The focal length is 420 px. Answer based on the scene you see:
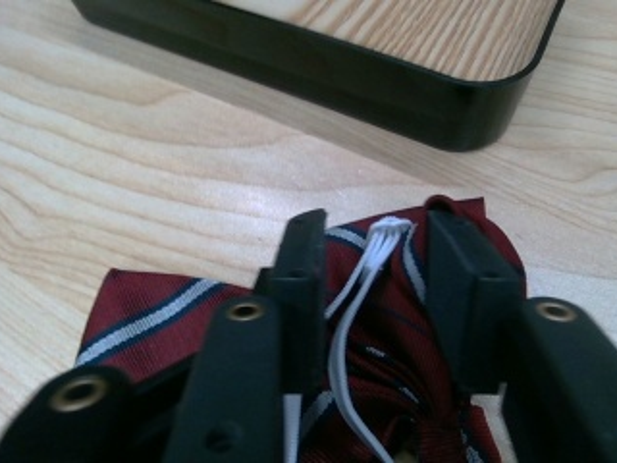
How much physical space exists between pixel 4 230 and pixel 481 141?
159 mm

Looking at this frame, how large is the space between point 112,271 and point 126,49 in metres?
0.106

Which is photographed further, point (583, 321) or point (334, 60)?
point (334, 60)

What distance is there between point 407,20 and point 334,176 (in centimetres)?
7.0

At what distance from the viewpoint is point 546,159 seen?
5.13 inches

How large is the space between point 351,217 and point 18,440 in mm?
96

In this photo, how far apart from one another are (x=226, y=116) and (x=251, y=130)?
13mm

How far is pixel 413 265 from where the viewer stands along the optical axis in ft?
0.302

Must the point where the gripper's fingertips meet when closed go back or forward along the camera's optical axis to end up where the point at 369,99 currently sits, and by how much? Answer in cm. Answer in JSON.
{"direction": "forward", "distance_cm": 2.4}

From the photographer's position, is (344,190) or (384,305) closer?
(384,305)

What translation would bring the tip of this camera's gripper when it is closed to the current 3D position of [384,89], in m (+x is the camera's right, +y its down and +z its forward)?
(0.006, -0.050, 0.016)

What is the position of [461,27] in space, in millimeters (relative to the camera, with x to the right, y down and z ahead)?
(57, -75, 150)

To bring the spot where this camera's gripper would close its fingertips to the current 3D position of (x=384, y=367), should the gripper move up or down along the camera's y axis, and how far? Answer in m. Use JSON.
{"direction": "down", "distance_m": 0.022}

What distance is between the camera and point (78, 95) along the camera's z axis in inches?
6.80

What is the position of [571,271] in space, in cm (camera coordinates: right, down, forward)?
(7.4, 1.1, 11.3)

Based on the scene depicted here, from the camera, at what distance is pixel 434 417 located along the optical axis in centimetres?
8.0

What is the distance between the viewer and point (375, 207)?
0.131 meters

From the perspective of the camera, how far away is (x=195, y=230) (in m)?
0.136

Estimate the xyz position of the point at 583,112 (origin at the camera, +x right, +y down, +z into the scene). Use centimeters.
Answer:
(9.5, -4.1, 13.7)

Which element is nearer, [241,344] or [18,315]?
[241,344]

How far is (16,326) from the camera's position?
12.9cm

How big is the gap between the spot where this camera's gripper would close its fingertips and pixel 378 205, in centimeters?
2.5

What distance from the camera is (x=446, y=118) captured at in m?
0.124

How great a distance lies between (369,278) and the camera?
9.1cm

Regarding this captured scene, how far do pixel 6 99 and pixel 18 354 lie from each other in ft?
0.358

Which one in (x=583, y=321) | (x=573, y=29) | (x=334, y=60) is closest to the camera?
(x=583, y=321)

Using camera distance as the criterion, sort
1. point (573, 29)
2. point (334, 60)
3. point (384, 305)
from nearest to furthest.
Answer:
point (384, 305)
point (334, 60)
point (573, 29)
